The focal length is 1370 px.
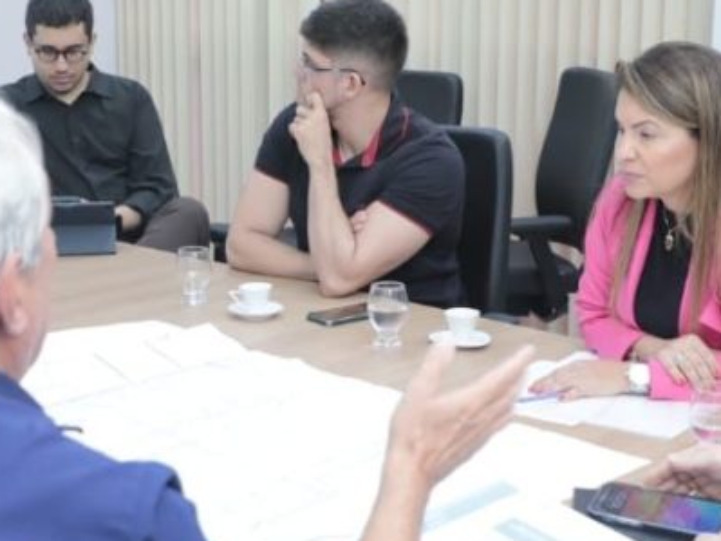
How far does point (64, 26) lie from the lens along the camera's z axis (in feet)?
14.0

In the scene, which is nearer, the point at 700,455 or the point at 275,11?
the point at 700,455

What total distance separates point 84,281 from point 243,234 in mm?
384

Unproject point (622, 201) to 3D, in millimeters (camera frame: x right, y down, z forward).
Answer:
(482, -126, 2644)

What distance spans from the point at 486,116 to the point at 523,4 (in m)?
0.40

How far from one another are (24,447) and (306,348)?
4.83 feet

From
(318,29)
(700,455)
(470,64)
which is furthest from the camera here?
(470,64)

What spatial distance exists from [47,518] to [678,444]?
48.0 inches

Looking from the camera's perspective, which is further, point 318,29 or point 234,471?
point 318,29

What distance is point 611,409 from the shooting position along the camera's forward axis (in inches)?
83.9

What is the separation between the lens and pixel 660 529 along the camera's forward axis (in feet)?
5.35

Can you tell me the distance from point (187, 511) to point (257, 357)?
1.32 metres

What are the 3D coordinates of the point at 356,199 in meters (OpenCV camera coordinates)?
(-0.01, -0.15, 3.07)

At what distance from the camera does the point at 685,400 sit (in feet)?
7.13

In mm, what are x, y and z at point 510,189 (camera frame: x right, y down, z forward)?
(325, -177, 3103)

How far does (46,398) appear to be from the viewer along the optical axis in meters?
2.12

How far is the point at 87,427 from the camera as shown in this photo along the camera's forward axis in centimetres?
198

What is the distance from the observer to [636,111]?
95.6 inches

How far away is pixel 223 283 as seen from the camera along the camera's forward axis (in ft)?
9.76

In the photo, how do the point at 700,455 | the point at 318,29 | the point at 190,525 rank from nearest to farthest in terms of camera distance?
the point at 190,525 < the point at 700,455 < the point at 318,29

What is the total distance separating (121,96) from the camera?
4514 mm

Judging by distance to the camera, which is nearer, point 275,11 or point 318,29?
point 318,29

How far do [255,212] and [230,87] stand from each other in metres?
2.38
